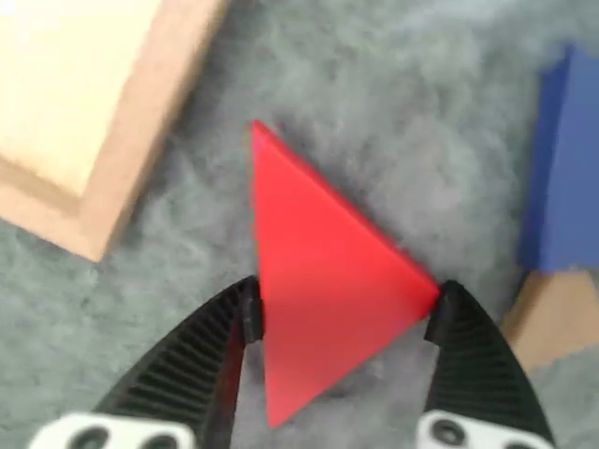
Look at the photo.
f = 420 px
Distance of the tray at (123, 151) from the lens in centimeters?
About 10.0 centimeters from the camera.

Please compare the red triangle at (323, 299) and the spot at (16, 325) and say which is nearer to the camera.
The closer one is the red triangle at (323, 299).

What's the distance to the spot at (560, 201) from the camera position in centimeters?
10.3 centimeters, roughly.

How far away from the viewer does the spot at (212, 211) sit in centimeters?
It's roughly 11.5 centimeters from the lens.

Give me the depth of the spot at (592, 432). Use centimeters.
I'd estimate 15.5 centimeters.

